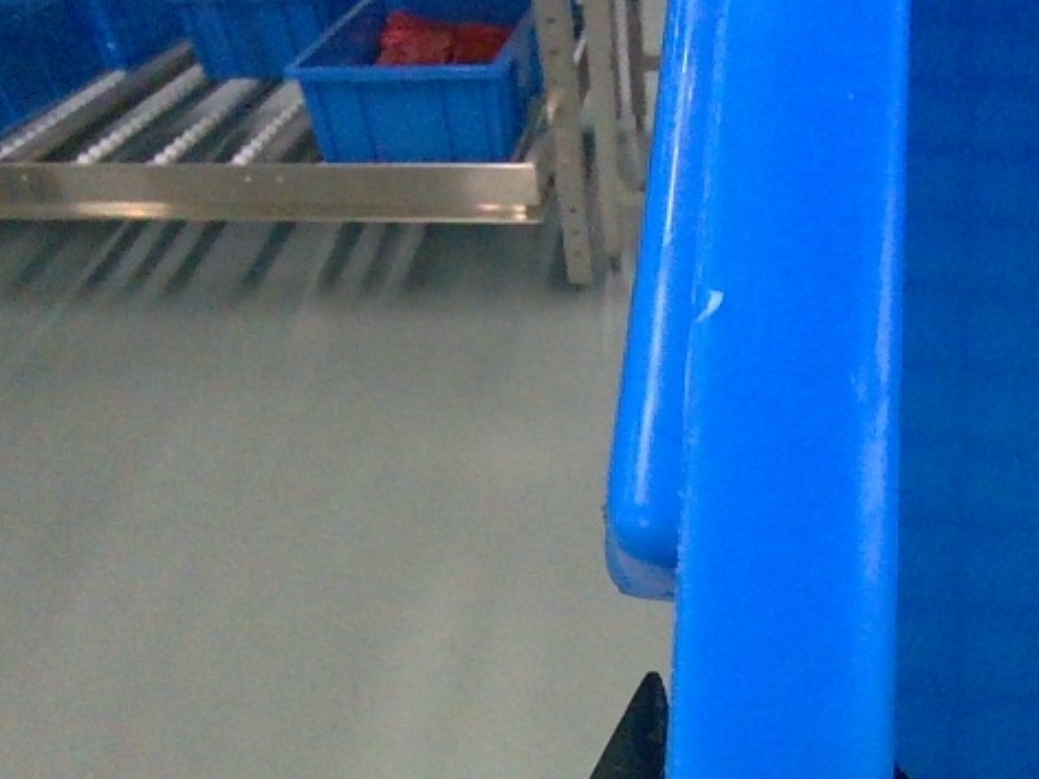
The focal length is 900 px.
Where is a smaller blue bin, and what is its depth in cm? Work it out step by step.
Position in the image: (432, 115)
Endpoints: (289, 72), (533, 72)
Size in the image = 533 - 289 = 244 px
True size ≈ 37.3 cm
Depth = focal length × true size / size in the image = 900 × 37.3 / 244 = 137.6 cm
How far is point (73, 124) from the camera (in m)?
1.672
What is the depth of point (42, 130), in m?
1.606
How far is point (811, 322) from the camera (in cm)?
6.8
